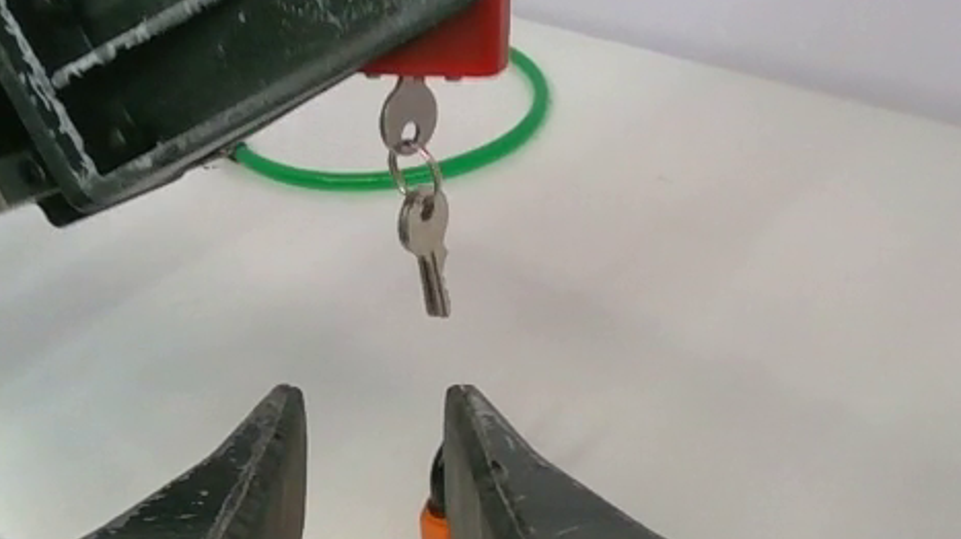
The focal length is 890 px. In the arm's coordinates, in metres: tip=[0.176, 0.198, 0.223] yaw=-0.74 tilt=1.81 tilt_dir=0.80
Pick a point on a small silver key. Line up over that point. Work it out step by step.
Small silver key: at (424, 204)
Where the gripper would land: below the picture
Error right in the picture ≈ 0.012 m
Error up in the picture ≈ 0.046 m
Picture right, in the arm's axes = (cos(yaw), sin(yaw)) = (cos(-0.74), sin(-0.74)) = (0.738, -0.674)
Picture up, in the arm's axes = (-sin(yaw), cos(yaw)) = (0.674, 0.738)
Move = error right · picture right + error up · picture up = 0.012 · (0.738, -0.674) + 0.046 · (0.674, 0.738) = (0.040, 0.026) m
Target = tip + move = (0.176, 0.198) + (0.040, 0.026) = (0.216, 0.224) m
Distance to move = √(0.040² + 0.026²) = 0.048 m
Lined up before the move (within 0.02 m)? 0.048 ≥ 0.02, so no
